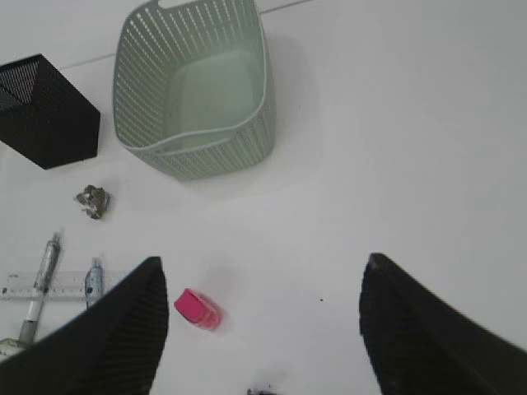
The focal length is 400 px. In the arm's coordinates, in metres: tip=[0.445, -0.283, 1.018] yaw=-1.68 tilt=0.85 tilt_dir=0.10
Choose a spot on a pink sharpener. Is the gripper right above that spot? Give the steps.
Pink sharpener: at (198, 308)
Going straight down, the gripper lands at: (326, 322)
Error right in the picture ~ -0.103 m
Error up in the picture ~ 0.013 m
Picture right, in the arm's axes = (cos(yaw), sin(yaw)) = (cos(-1.68), sin(-1.68)) = (-0.109, -0.994)
Picture up, in the arm's axes = (-sin(yaw), cos(yaw)) = (0.994, -0.109)
Move = error right * picture right + error up * picture up = -0.103 * (-0.109, -0.994) + 0.013 * (0.994, -0.109) = (0.024, 0.101) m
Goal = tip + move = (0.445, -0.283) + (0.024, 0.101) = (0.469, -0.182) m
Distance to move = sqrt(0.024**2 + 0.101**2) = 0.104 m
Lined up (within 0.02 m)? 0.104 >= 0.02, so no
